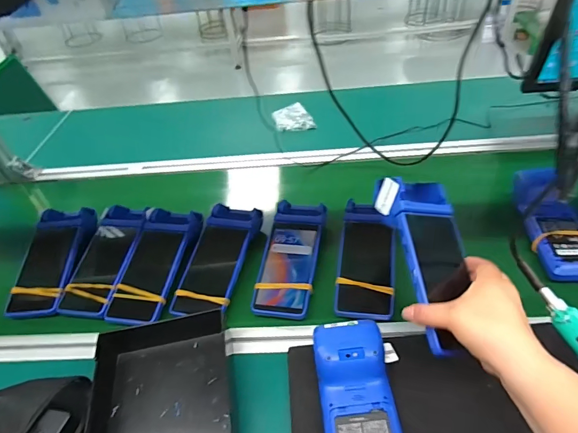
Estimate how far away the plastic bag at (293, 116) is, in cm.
93.5
